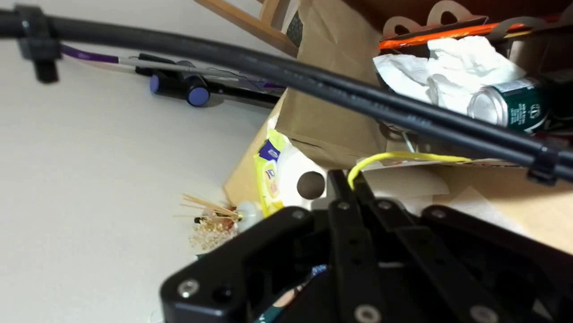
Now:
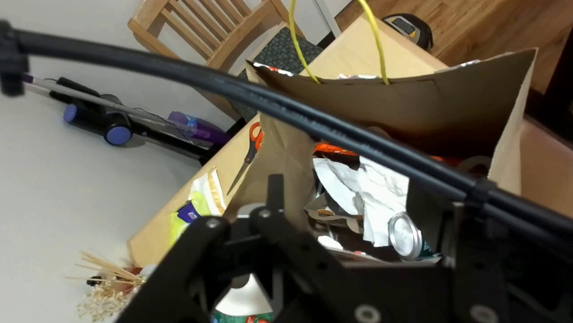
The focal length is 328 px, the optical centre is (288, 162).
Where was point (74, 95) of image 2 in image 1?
[153, 67]
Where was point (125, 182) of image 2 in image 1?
[211, 137]
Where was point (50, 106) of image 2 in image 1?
[137, 81]
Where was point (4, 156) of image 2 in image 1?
[112, 128]
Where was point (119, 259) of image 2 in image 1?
[217, 201]
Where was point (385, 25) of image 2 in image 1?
out of view
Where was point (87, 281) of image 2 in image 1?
[192, 218]
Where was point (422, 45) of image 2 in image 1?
out of view
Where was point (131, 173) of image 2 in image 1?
[216, 129]
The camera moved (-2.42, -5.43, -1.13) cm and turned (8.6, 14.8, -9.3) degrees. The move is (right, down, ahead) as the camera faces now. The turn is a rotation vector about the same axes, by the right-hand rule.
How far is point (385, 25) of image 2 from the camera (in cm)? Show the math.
Same point in image 1: out of view, so can't triangulate
Depth by eye ≈ 77.0 cm
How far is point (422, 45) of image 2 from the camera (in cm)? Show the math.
Same point in image 1: out of view, so can't triangulate
Depth by eye ≈ 128.4 cm
